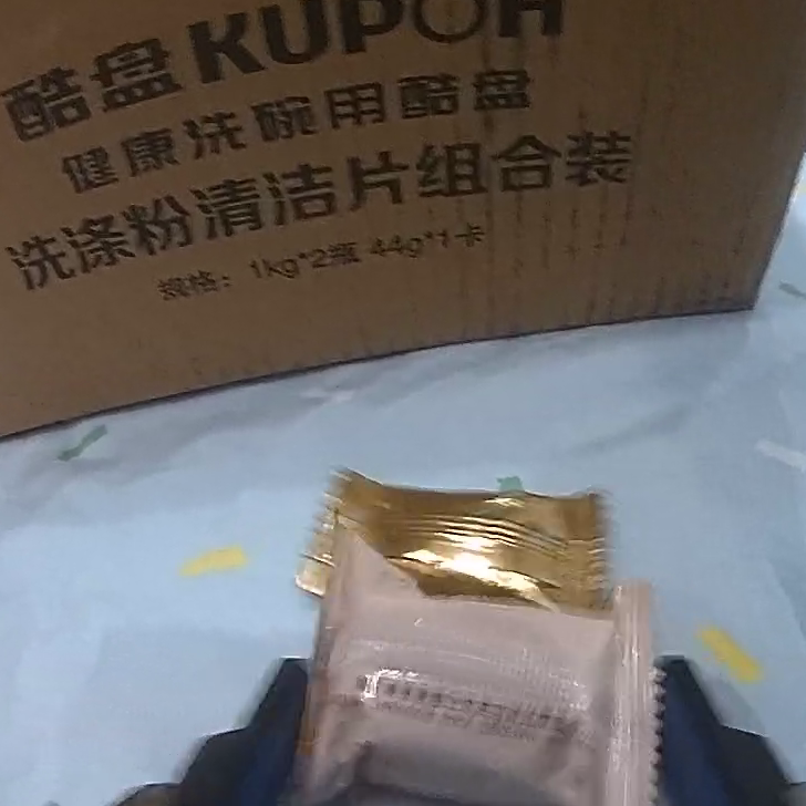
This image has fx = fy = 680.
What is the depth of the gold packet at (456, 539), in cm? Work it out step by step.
True size ≈ 6.1 cm
Opposite edges: (315, 532), (606, 548)
Apparent size = √((606 − 315)² + (548 − 532)²) = 291 px
Depth = focal length × true size / apparent size = 680 × 6.1 / 291 = 14.3 cm
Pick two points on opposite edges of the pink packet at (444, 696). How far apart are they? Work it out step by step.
True size ≈ 5.7 cm
Opposite edges: (312, 674), (658, 732)
Apparent size = √((658 − 312)² + (732 − 674)²) = 351 px
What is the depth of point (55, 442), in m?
0.160
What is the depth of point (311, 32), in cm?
9.4
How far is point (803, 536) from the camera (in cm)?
13.8
